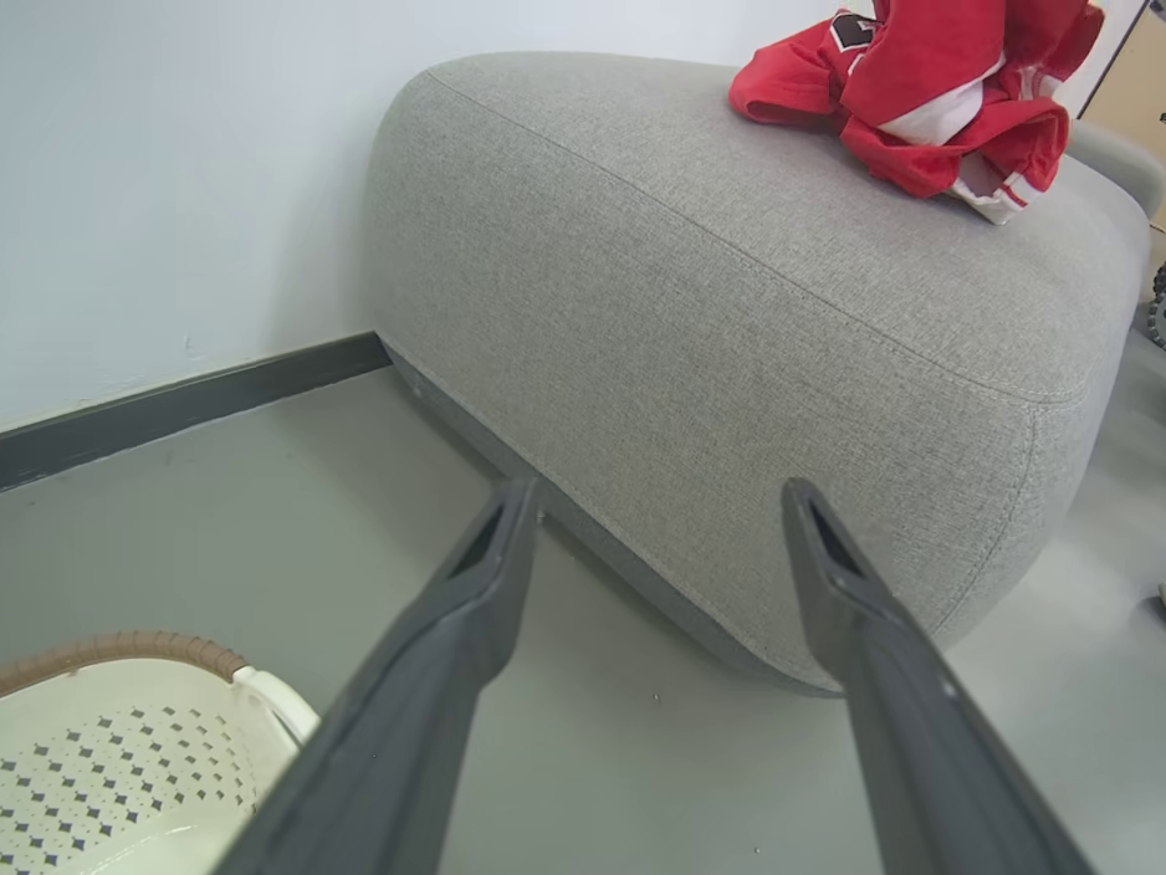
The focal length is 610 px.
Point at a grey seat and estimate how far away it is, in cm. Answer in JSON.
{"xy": [730, 300], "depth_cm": 33.3}
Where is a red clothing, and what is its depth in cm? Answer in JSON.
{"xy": [915, 86], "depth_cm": 35.6}
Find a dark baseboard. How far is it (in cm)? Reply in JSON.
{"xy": [106, 430], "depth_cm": 48.1}
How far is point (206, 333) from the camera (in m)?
0.507
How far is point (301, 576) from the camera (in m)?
0.465
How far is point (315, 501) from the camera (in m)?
0.516
